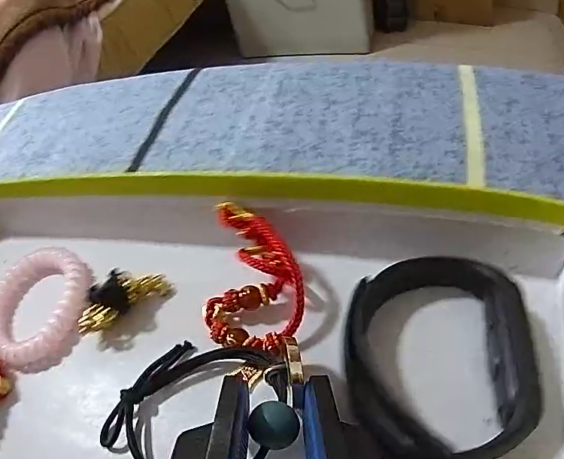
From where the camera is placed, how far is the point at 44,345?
15.4 centimetres

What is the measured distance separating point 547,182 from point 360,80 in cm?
10.7

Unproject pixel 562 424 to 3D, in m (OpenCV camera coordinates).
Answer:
(0.081, 0.053, 0.106)

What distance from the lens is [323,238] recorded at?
0.508 ft

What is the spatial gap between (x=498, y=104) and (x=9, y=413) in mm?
247

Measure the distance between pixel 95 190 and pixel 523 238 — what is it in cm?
15.4

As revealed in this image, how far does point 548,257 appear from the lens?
13.1cm

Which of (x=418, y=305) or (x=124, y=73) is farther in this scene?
(x=124, y=73)

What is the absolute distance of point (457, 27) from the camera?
1.287 meters

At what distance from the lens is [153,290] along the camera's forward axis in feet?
0.528

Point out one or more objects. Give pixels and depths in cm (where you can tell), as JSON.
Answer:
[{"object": "black cord hair tie", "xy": [162, 396]}, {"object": "black wristband", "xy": [448, 366], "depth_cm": 12.6}]

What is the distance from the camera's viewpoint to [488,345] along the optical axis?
0.120 meters

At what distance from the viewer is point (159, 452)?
0.123 meters

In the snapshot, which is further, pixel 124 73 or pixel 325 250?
pixel 124 73

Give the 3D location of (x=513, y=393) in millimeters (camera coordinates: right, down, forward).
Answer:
(59, 40, 102)

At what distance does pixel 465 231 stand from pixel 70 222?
0.157 meters

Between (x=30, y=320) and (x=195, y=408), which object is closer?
(x=195, y=408)

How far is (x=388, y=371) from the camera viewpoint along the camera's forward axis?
5.04 inches
